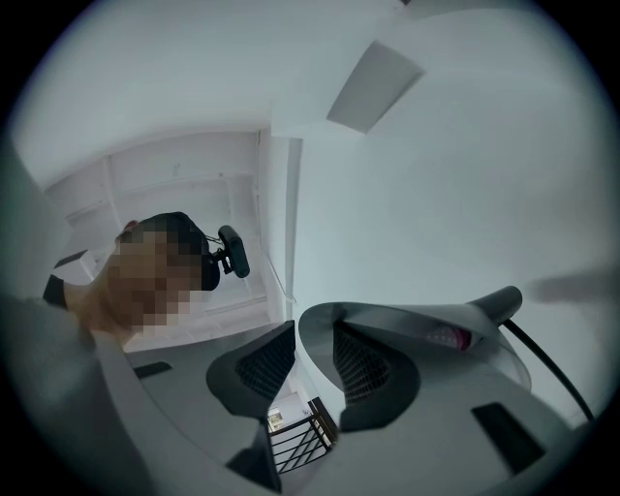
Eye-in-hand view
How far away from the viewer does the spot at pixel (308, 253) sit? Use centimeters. 80.5 centimeters from the camera.
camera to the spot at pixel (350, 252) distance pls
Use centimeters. I'd estimate 49.7 centimeters.
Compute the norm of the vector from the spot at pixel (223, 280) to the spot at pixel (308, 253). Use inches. About 86.1 inches apart.
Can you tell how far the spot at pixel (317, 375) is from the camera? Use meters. About 1.074 meters from the camera.
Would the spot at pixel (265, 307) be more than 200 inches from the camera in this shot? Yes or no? no
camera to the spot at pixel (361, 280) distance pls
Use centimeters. It's about 46.8 centimeters away.
